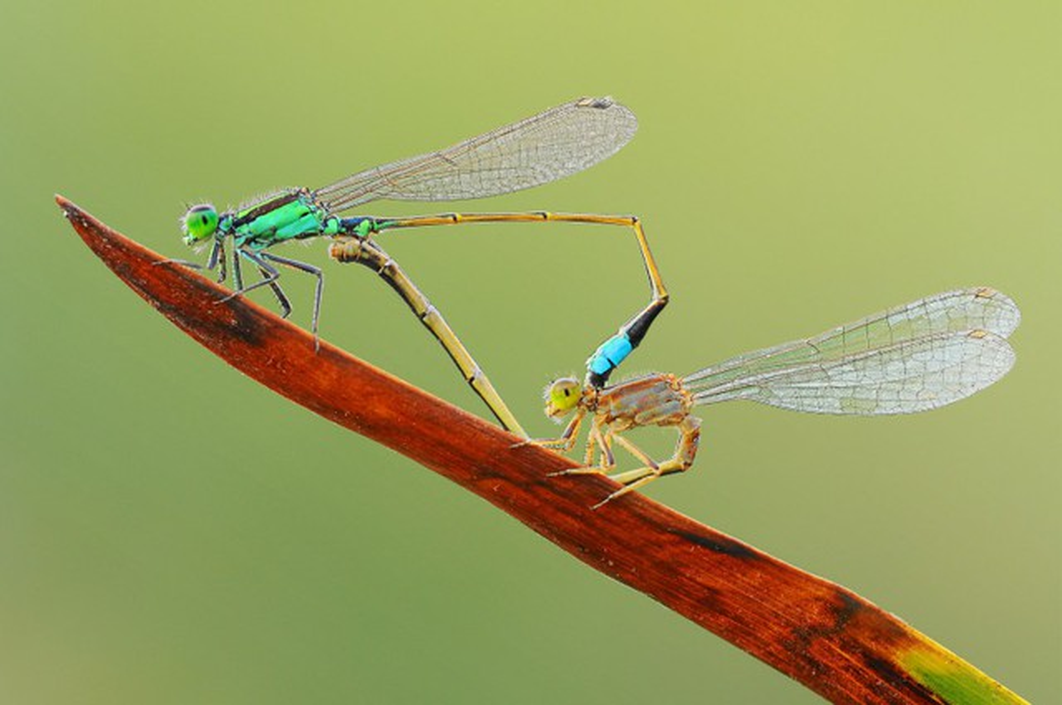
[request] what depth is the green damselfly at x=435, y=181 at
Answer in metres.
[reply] 0.081 m
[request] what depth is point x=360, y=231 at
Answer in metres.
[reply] 0.074 m
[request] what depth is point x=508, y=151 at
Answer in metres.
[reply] 0.080 m
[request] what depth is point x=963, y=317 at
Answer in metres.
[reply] 0.075 m
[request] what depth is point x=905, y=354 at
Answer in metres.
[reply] 0.077 m
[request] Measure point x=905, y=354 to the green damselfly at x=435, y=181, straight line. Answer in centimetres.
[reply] 2.4 cm
